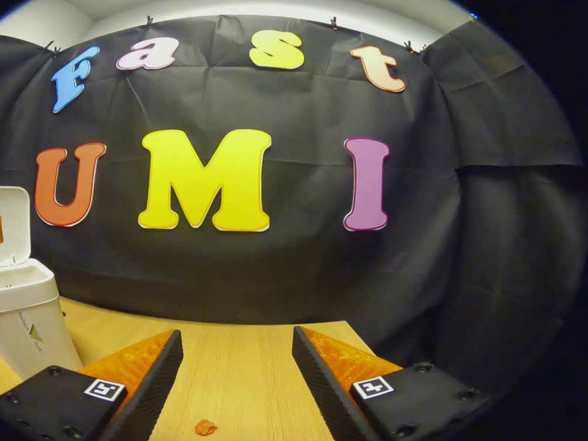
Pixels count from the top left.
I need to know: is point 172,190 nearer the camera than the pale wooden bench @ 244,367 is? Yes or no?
no
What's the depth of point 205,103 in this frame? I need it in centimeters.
Around 55.7 cm.
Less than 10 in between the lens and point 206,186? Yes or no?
no
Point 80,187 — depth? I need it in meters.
Estimated at 0.464 m.
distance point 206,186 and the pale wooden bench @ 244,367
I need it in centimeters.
My estimate is 53.6 cm.
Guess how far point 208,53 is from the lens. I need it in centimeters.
I'd estimate 55.3 cm.
